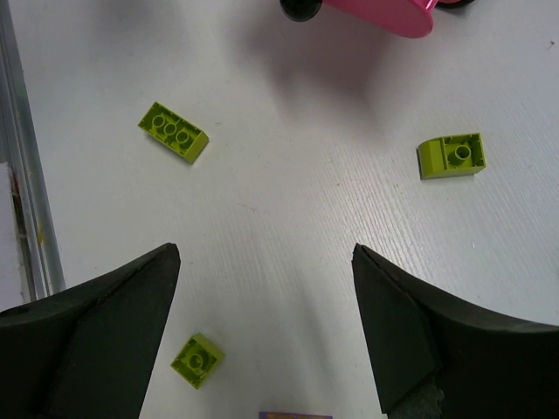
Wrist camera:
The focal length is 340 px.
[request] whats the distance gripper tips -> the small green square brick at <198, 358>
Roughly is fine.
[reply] The small green square brick at <198, 358> sits 194 mm from the gripper's fingertips.
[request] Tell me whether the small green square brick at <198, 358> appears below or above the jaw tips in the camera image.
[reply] The small green square brick at <198, 358> appears below the jaw tips in the camera image.
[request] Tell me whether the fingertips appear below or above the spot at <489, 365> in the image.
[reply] The fingertips appear above the spot at <489, 365> in the image.
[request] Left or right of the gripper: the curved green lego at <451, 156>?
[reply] Relative to the gripper, the curved green lego at <451, 156> is on the right.
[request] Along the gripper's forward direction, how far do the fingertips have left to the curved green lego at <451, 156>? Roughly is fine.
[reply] Looking down the gripper's axis, the fingertips are behind the curved green lego at <451, 156> by 149 mm.
